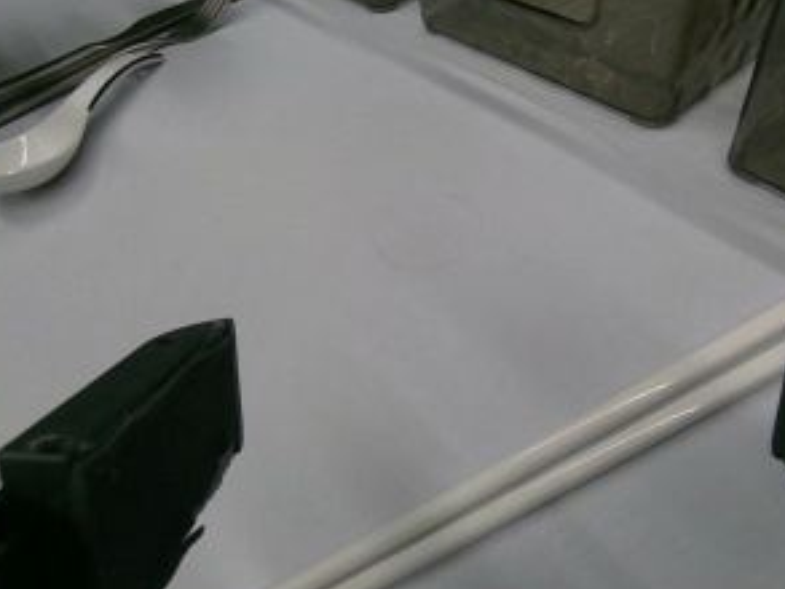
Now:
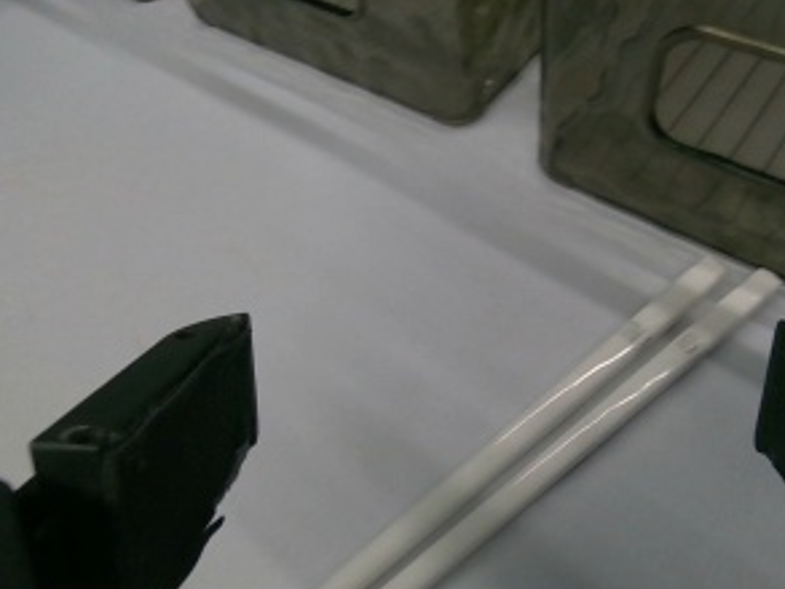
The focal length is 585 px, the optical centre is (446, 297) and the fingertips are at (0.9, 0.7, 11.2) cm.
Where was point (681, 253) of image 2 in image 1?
out of view
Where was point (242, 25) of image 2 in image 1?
[467, 33]
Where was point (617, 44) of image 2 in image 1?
out of view
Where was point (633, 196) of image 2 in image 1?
out of view
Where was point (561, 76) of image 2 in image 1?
[772, 79]
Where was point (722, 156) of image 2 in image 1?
out of view
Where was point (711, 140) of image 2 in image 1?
out of view
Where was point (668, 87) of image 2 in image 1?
out of view
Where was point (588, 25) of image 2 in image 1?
out of view
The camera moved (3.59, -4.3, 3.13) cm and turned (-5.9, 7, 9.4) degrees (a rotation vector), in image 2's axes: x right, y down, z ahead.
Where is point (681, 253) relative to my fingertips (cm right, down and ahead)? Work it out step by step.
In image 1: out of view, so can't triangulate
Depth by eye ≈ 16.3 cm
Right of the camera = (x − centre x) × depth / focal length = (681 − 446) × 16.3 / 585 = 6.5 cm
Down from the camera = (y − centre y) × depth / focal length = (253 − 297) × 16.3 / 585 = -1.2 cm
Offset = (right, down, depth) − fingertips = (6.5, -1.2, 16.3) − (0.9, 0.7, 11.2) = (5.6, -1.9, 5.1) cm
Between the fingers? no
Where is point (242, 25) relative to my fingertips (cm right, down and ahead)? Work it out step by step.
In image 1: (467, 33)
Lens distortion: small
With the camera's turn undone = (467, 33) rotated by (5.9, -7, -9.4) degrees = (343, -39)
Disparity in x = 343 − 242 = 101 px
Pixels from centre = 343 − 446 = -103 px
Depth = (focal length × move right − pixels from centre × move ahead) / disparity = (585 × 3.59 − (-103) × 3.13) / 101 = (2100.15 − (-322.39)) / 101 = 2422.54 / 101 = 24.0 cm
Right of the camera ≈ -8.5 cm
Down from the camera ≈ -11.3 cm
Offset = (right, down, depth) − fingertips = (-8.5, -11.3, 24.0) − (0.9, 0.7, 11.2) = (-9.4, -12.0, 12.8) cm
Between the fingers? no
